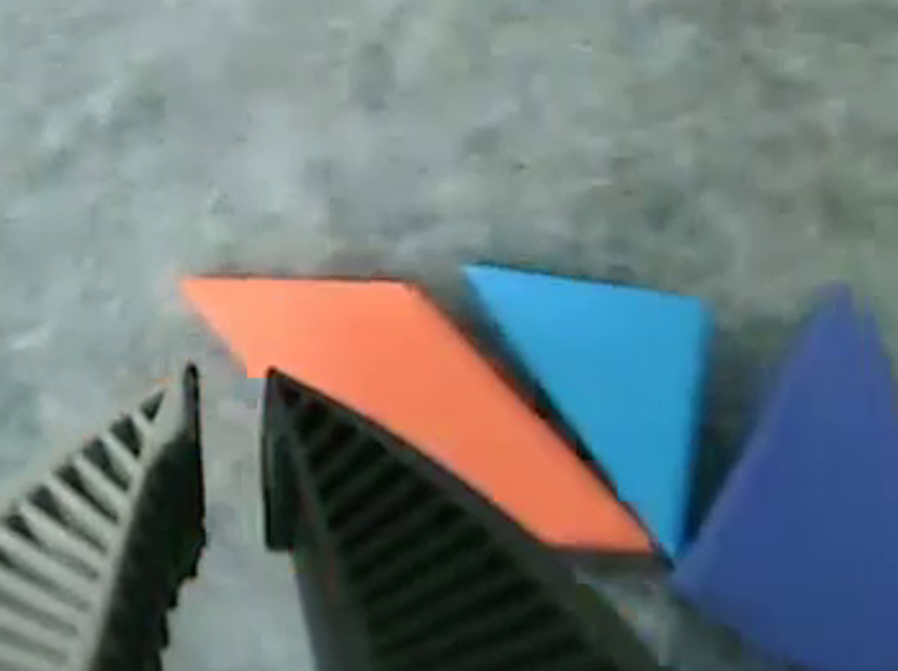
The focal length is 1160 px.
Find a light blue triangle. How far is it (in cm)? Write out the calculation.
Pixel: (611, 366)
Edges: (562, 417), (707, 309)
Apparent size = √((707 - 562)² + (417 - 309)²) = 181 px
Physical size ≈ 2.4 cm
Distance = focal length · physical size / apparent size = 1160 · 2.4 / 181 = 15.4 cm
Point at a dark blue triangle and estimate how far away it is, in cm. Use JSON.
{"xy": [845, 546], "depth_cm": 14.2}
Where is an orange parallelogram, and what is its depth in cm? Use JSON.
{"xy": [410, 394], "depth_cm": 15.7}
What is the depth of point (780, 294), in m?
0.160
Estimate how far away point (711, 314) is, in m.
0.161
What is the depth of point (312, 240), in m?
0.174
